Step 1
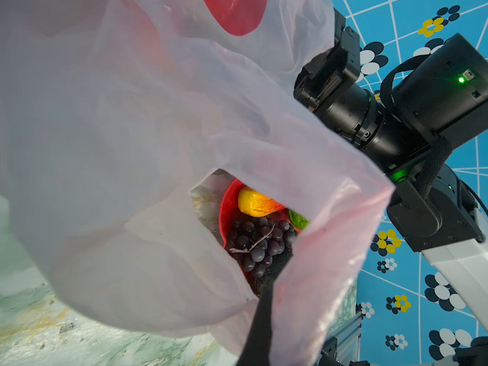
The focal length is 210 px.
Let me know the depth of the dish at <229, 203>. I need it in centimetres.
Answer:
approx. 29.2 centimetres
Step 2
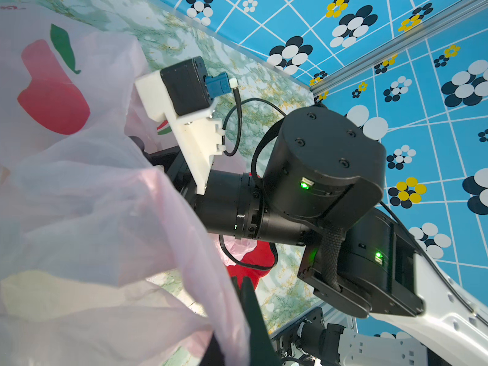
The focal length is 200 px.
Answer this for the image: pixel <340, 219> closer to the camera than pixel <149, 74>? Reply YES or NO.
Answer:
NO
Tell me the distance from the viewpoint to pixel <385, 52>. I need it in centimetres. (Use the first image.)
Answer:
approx. 54.6 centimetres
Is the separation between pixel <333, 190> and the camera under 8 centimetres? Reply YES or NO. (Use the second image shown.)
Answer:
NO
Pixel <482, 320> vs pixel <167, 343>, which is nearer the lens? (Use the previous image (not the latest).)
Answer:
pixel <482, 320>
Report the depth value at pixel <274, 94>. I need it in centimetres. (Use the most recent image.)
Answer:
approx. 67.9 centimetres
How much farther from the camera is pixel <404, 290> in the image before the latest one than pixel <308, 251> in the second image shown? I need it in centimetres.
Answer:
46.1 centimetres
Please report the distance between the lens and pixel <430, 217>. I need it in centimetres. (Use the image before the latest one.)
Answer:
approx. 16.1 centimetres
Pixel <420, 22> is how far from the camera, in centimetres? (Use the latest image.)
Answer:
approx. 60.7 centimetres
